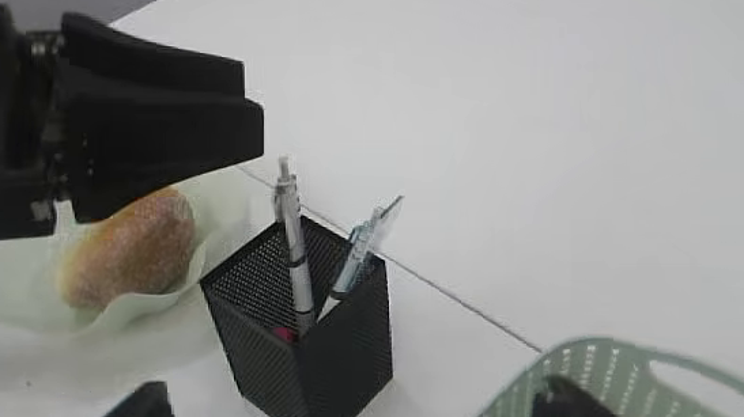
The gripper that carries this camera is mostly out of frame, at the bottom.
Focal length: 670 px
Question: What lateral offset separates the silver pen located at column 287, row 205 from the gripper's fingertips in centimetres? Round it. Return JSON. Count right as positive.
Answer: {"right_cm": -3}

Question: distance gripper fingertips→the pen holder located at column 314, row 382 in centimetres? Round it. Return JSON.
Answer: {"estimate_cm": 23}

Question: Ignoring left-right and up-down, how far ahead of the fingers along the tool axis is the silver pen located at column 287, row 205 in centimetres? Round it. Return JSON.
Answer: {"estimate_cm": 25}

